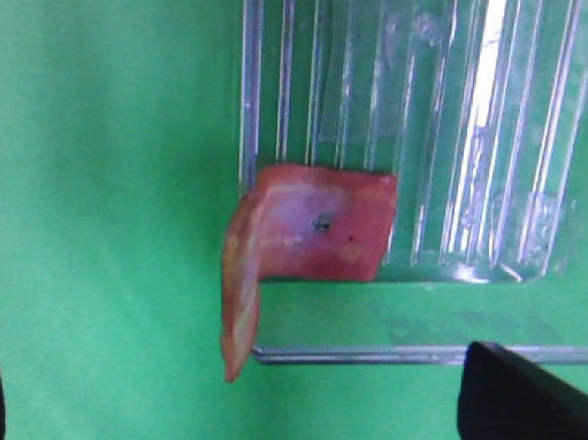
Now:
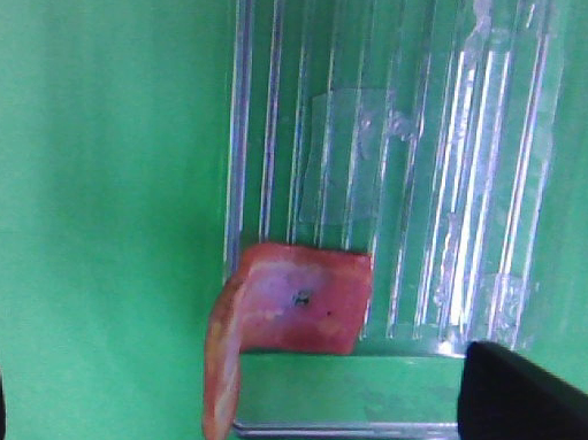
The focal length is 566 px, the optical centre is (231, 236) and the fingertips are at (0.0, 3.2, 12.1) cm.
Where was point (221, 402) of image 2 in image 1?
[240, 324]
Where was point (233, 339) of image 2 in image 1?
[251, 260]
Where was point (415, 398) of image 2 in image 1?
[442, 322]
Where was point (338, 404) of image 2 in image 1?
[361, 330]
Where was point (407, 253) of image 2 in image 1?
[435, 172]
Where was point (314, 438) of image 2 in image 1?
[336, 363]
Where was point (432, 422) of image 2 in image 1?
[459, 345]
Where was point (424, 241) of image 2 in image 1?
[453, 159]
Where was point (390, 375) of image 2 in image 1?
[415, 300]
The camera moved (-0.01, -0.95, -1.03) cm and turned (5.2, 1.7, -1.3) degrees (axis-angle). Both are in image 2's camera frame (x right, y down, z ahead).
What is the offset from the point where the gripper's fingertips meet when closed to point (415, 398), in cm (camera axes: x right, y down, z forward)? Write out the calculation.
Match in image 1: (442, 322)
Lens distortion: small
Corrected for the turn = (442, 322) rotated by (-5.2, -1.7, 1.3) degrees = (424, 379)
Disparity in y = 379 - 398 = -19 px
Pixels from centre = 379 - 236 = 143 px
Depth = (focal length · move down - pixels from centre · move ahead) / disparity = (566 · (-0.95) - 143 · (-1.03)) / (-19) = (-537.7 - (-147.29)) / (-19) = -390.41 / (-19) = 20.5 cm
Right of the camera = (x - centre x) · depth / focal length = (415 - 231) · 20.5 / 566 = 6.7 cm
Down from the camera = (y - centre y) · depth / focal length = (398 - 236) · 20.5 / 566 = 5.9 cm
From the fingertips = (right, down, depth) - fingertips = (6.7, 5.9, 20.5) - (0.0, 3.2, 12.1) = (6.7, 2.7, 8.4) cm
If I closed now, would that point be between the fingertips? no
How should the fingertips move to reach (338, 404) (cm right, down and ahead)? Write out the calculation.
Match in image 1: (361, 330)
Lens distortion: small
Corrected for the turn = (361, 330) rotated by (-5.2, -1.7, 1.3) degrees = (343, 386)
Disparity in y = 386 - 404 = -18 px
Pixels from centre = 386 - 236 = 150 px
Depth = (focal length · move down - pixels from centre · move ahead) / disparity = (566 · (-0.95) - 150 · (-1.03)) / (-18) = (-537.7 - (-154.5)) / (-18) = -383.2 / (-18) = 21.3 cm
Right of the camera = (x - centre x) · depth / focal length = (338 - 231) · 21.3 / 566 = 4.0 cm
Down from the camera = (y - centre y) · depth / focal length = (404 - 236) · 21.3 / 566 = 6.3 cm
From the fingertips = (right, down, depth) - fingertips = (4.0, 6.3, 21.3) - (0.0, 3.2, 12.1) = (4.0, 3.1, 9.2) cm
If I closed now, would that point be between the fingertips? no
